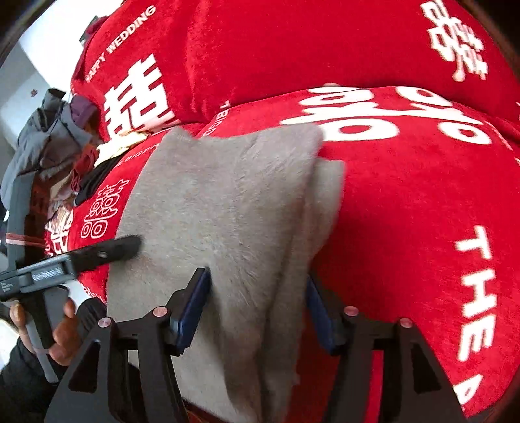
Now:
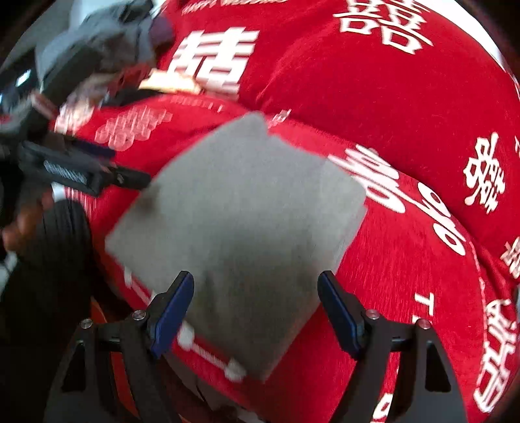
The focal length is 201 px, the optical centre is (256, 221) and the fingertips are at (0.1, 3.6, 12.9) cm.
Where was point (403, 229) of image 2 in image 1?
[405, 157]
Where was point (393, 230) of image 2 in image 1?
[392, 166]
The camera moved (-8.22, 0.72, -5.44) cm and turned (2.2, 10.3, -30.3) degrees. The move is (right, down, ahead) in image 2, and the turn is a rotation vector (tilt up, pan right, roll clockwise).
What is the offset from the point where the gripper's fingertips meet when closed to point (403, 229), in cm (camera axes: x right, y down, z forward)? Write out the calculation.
In image 1: (405, 157)
Lens distortion: too large to triangulate
Estimated depth ≈ 24.6 cm
Right of the camera ≈ 22.4 cm
Down from the camera ≈ 1.3 cm
Offset = (right, down, depth) − fingertips = (22.4, 1.3, 24.6) − (0.1, 3.6, 12.9) = (22.3, -2.3, 11.7) cm
Between the fingers? no
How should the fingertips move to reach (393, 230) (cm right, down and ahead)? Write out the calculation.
In image 1: (392, 166)
Lens distortion: too large to triangulate
Estimated depth ≈ 24.2 cm
Right of the camera ≈ 19.8 cm
Down from the camera ≈ 1.3 cm
Offset = (right, down, depth) − fingertips = (19.8, 1.3, 24.2) − (0.1, 3.6, 12.9) = (19.7, -2.3, 11.3) cm
Between the fingers? no
